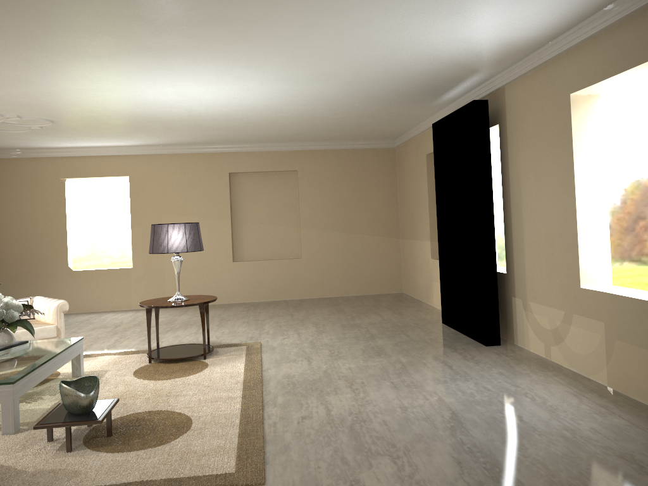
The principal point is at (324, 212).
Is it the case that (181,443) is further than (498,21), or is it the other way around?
(498,21)

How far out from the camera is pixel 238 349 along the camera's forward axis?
512 centimetres

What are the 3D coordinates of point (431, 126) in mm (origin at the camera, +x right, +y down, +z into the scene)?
(1300, -1051, 6789)

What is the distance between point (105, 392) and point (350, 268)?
500 cm

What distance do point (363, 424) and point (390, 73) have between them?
286cm

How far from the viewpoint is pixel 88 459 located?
9.17 ft

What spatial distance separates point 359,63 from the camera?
14.4 feet

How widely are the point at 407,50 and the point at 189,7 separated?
167 centimetres

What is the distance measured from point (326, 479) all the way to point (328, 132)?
18.6ft

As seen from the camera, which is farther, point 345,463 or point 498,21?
point 498,21

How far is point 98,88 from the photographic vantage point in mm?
4781

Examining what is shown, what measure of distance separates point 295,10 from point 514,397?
8.80ft

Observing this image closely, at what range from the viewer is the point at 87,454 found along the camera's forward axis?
2.86 metres

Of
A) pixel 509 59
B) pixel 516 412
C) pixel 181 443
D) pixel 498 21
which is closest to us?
pixel 181 443

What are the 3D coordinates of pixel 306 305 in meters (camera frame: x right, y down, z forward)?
(-0.24, 1.28, 7.77)

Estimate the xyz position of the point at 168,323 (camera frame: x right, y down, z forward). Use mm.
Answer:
(-1893, 1341, 6828)

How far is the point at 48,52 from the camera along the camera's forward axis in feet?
12.4

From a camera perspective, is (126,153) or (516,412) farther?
(126,153)

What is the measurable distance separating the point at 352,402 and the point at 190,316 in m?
4.23

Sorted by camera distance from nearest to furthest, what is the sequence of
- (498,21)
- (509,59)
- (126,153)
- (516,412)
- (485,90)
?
(516,412), (498,21), (509,59), (485,90), (126,153)

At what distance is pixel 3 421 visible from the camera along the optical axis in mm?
3190

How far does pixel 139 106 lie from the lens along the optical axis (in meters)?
5.56

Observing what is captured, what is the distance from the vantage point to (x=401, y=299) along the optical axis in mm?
7949
